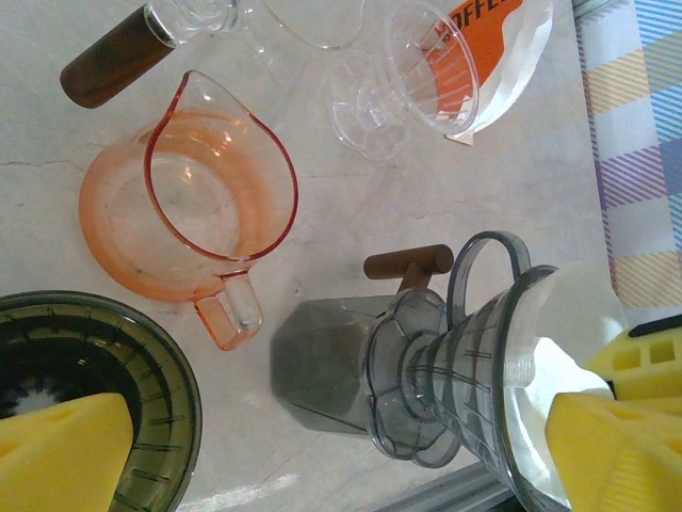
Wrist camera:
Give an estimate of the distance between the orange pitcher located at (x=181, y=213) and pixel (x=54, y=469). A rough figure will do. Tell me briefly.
Best guess: 209 millimeters.

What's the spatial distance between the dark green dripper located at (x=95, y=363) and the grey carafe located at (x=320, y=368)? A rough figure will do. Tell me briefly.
Straight line: 114 millimeters.

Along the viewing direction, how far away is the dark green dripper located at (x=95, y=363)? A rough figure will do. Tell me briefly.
184 millimeters or so.

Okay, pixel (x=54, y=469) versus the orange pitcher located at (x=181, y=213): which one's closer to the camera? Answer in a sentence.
Pretty sure it's pixel (x=54, y=469).

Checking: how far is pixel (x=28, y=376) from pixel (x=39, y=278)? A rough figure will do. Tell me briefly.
Roughly 50 millimeters.

